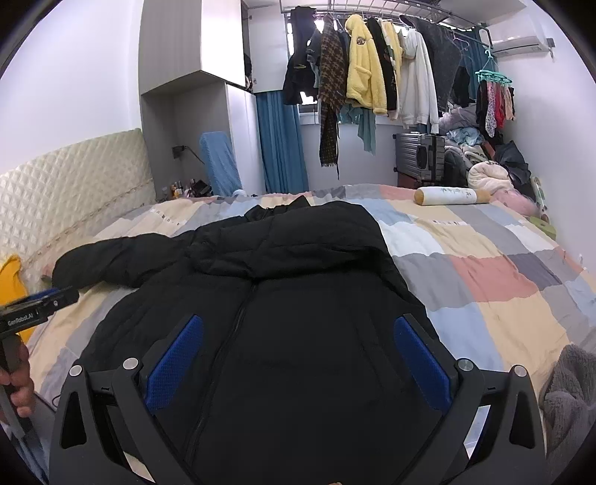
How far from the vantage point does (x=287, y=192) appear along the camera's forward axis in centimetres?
225.9

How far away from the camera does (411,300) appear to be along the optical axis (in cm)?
31.9

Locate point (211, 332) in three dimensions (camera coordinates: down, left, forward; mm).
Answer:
(117, 118, 290)

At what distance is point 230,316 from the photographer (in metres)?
0.329

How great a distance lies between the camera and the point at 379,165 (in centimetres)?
214.9

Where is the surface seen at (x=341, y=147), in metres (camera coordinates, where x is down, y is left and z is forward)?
(-1.009, -0.454, 2.099)

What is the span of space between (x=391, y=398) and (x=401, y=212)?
64.4 centimetres

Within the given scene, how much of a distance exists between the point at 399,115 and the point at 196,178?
1515 millimetres

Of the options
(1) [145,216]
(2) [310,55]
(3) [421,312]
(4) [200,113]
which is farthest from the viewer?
(4) [200,113]

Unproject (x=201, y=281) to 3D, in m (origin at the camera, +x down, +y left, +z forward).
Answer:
(0.062, 0.181, 0.413)

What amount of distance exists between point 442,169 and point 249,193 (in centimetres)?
163.6

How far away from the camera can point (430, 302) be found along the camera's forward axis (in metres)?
0.347

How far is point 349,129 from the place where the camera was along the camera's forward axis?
1.995 metres

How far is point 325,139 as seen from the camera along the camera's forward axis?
1372mm

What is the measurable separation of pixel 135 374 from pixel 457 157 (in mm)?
2144

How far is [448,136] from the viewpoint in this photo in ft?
5.082

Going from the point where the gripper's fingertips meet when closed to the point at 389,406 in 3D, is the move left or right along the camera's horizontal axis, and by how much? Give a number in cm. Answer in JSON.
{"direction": "right", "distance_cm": 9.3}

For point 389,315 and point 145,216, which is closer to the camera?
point 389,315

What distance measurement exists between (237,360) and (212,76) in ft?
4.723

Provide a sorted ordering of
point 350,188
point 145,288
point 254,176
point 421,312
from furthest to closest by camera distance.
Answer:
point 254,176, point 350,188, point 145,288, point 421,312

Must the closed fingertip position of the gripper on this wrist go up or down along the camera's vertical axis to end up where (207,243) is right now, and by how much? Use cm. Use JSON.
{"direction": "up", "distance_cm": 4.9}

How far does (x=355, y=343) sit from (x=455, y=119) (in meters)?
2.106

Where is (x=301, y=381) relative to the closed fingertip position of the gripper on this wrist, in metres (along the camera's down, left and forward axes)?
(0.108, -0.005, 0.090)

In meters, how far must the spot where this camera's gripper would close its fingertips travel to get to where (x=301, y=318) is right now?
0.194

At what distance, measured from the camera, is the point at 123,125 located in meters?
0.913

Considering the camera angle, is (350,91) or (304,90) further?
(304,90)
